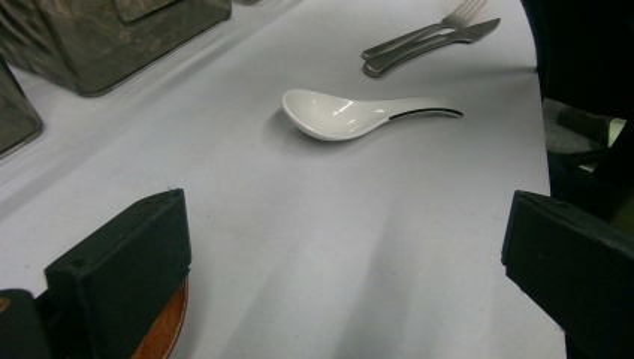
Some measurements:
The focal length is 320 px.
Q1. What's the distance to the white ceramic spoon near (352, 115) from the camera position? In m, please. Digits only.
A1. 0.19

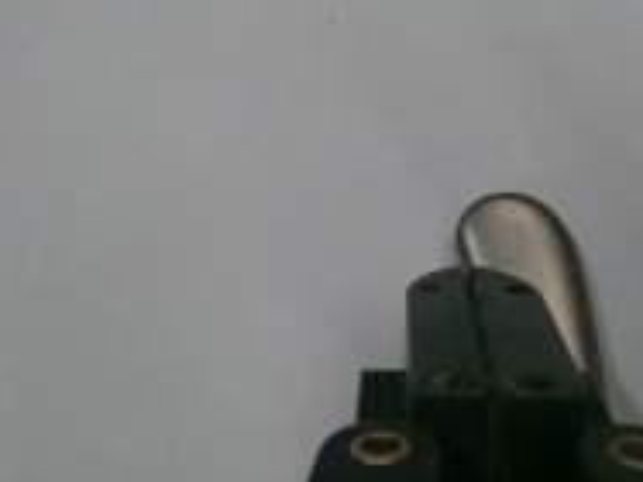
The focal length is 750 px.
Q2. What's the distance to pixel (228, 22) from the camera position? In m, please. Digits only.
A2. 0.15

